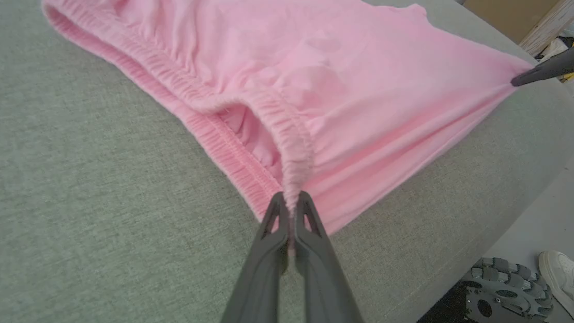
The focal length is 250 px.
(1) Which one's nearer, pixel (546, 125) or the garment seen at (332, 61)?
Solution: garment seen at (332, 61)
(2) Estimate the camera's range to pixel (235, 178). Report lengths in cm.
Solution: 13.7
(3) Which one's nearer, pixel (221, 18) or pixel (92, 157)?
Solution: pixel (92, 157)
